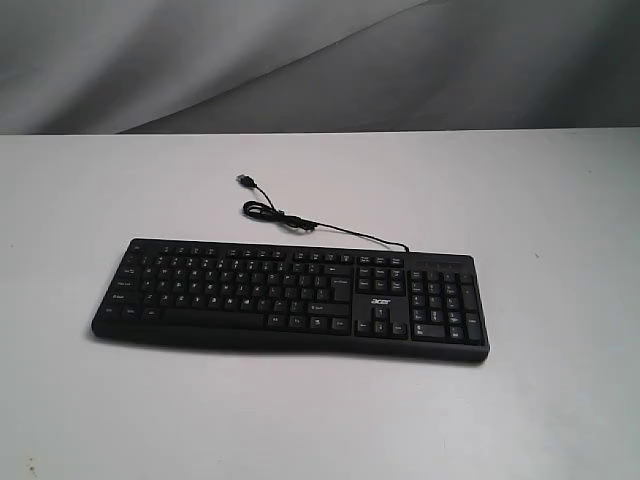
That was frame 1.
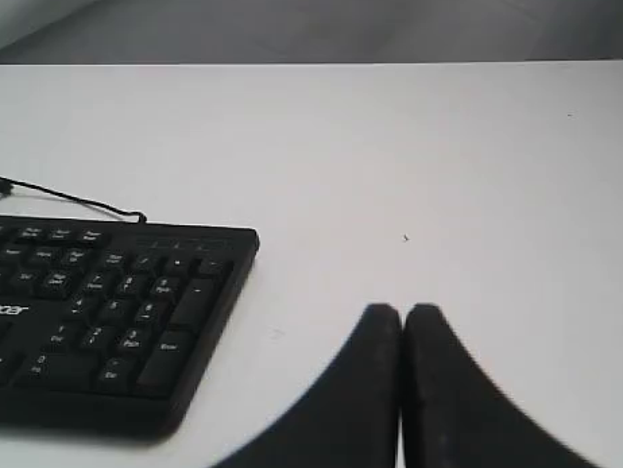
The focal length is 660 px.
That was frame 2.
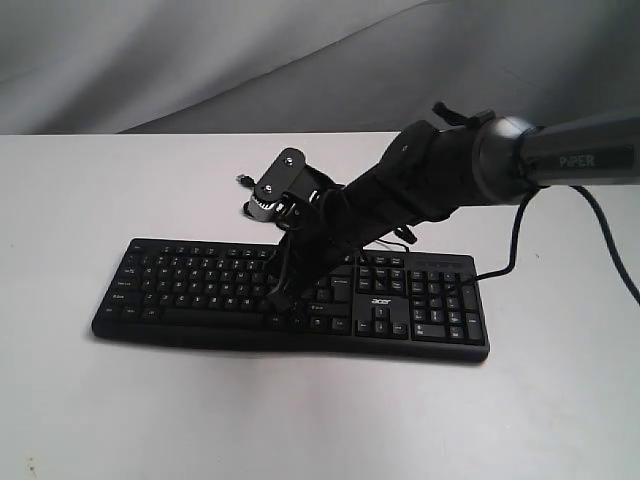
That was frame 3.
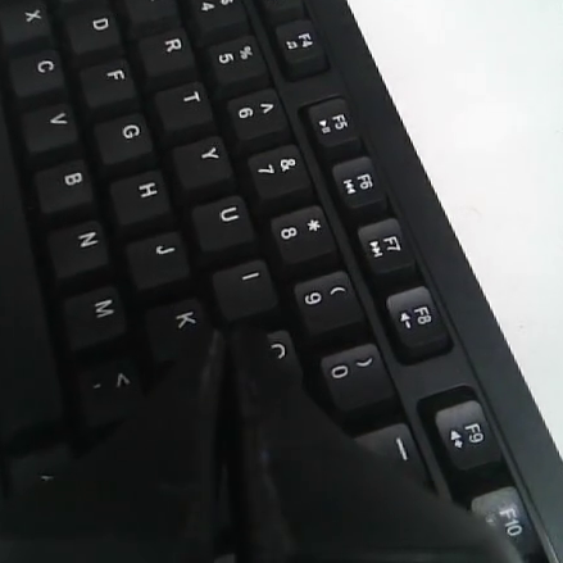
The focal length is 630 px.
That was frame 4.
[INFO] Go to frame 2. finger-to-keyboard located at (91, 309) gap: 272mm
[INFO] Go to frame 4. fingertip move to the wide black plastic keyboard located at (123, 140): 27mm left; 35mm up; 75mm forward
